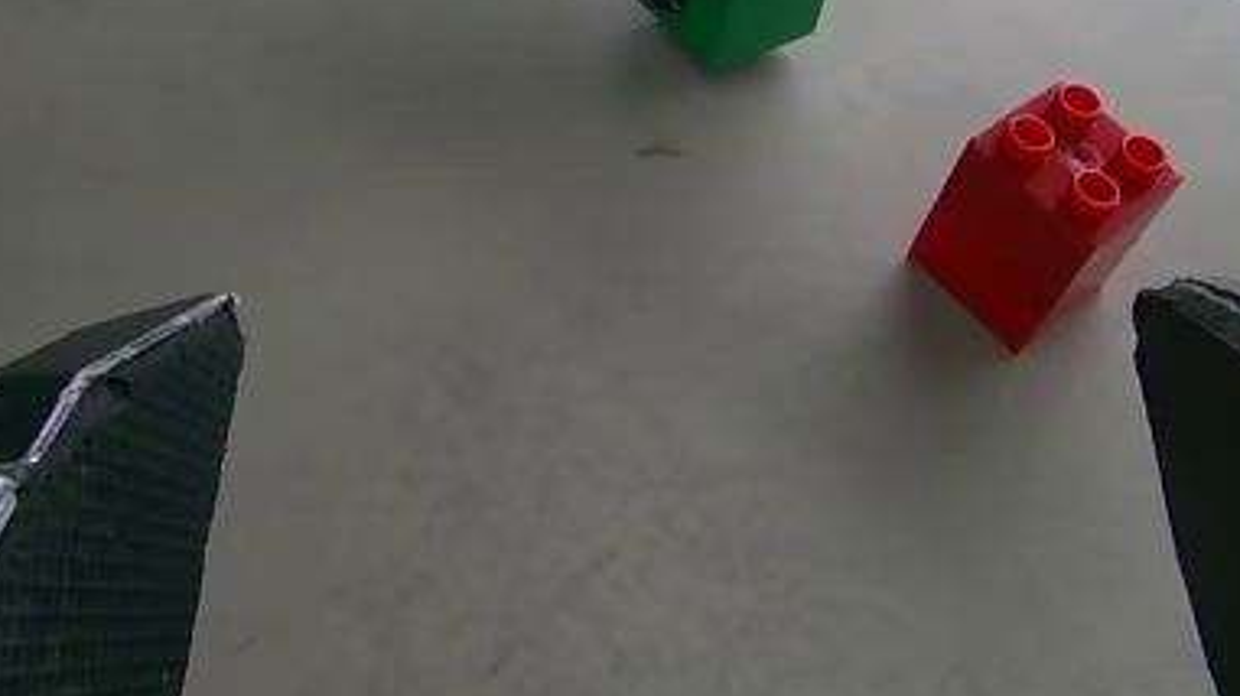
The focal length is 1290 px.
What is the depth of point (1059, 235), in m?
0.228
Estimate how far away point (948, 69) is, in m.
0.300
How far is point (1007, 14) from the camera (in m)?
0.314
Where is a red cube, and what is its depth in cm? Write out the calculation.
Position in the image: (1052, 190)
Endpoints: (964, 303), (1113, 117)
Span in pixels = sqrt((1113 - 964)**2 + (303 - 117)**2) = 238 px
Physical span ~ 4.5 cm
Distance from the camera = focal length * physical span / span in pixels = 1290 * 4.5 / 238 = 24.4 cm
